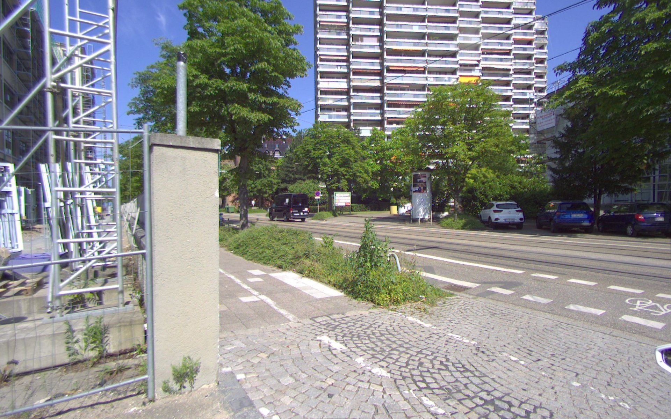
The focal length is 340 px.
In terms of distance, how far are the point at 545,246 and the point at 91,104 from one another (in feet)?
40.9

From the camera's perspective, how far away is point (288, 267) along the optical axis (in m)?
8.28

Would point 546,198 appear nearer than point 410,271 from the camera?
No

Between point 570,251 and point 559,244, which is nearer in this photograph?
point 570,251

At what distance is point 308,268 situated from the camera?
7.80 meters

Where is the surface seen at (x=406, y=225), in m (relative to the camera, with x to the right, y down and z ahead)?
(4.55, 0.83, 22.69)

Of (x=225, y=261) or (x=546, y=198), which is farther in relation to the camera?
(x=546, y=198)

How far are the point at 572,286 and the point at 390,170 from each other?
4215 cm

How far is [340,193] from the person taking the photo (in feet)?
198

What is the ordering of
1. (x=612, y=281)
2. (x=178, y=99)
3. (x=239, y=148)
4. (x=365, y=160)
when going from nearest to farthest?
(x=178, y=99) < (x=612, y=281) < (x=239, y=148) < (x=365, y=160)

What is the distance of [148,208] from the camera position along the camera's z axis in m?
2.45

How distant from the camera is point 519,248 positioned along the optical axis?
11037 millimetres

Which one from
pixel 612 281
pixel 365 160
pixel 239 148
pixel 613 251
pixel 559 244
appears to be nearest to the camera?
pixel 612 281

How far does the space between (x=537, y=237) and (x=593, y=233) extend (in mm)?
4007

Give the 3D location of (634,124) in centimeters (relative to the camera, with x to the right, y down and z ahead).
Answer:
(1445, -412, 1680)

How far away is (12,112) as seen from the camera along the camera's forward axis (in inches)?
179

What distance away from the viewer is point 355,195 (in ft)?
179

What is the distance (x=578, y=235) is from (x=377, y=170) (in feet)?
112

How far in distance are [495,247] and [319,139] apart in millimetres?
30407

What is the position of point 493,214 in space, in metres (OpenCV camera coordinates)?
(9.07, 0.14, 20.00)

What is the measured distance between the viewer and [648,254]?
9.63m

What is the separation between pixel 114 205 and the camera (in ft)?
11.9

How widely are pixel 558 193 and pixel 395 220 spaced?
11.5 metres
